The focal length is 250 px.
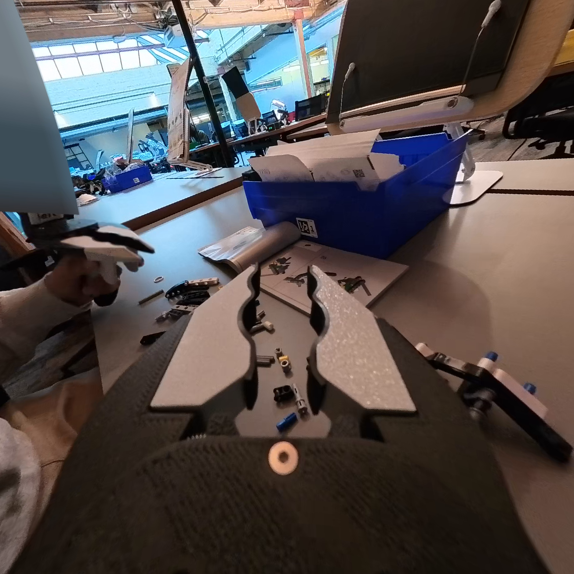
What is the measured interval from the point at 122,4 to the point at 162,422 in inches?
270.03

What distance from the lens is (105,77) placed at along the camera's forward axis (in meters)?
4.78

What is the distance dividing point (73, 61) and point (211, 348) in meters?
7.22

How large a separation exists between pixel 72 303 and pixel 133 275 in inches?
5.32

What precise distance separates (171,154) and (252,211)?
119.3 centimetres

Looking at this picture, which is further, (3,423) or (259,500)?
(3,423)

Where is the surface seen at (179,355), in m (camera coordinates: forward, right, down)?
(0.077, -0.034, 0.021)

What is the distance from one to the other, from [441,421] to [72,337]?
2.14m

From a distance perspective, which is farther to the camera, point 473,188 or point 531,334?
point 473,188

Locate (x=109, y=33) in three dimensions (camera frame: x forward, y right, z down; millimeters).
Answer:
(4295, -3101, -4448)

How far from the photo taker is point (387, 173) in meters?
0.27

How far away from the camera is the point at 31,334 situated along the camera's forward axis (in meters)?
0.34

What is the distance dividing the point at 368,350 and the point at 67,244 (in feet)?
1.20

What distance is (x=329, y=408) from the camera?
0.240 ft

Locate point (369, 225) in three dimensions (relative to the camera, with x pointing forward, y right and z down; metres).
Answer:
(0.296, 0.099, -0.074)

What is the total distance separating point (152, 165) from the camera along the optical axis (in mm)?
4886

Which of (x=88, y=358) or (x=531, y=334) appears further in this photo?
(x=88, y=358)

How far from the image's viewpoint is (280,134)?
251.6 cm

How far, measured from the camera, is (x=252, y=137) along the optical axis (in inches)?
105.93

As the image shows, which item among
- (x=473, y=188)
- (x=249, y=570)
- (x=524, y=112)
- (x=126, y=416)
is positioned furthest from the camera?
(x=524, y=112)

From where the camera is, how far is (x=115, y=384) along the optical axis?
0.07 metres

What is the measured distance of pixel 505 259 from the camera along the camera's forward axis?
0.26 meters

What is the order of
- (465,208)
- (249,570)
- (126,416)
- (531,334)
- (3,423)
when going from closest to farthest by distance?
(249,570)
(126,416)
(531,334)
(3,423)
(465,208)
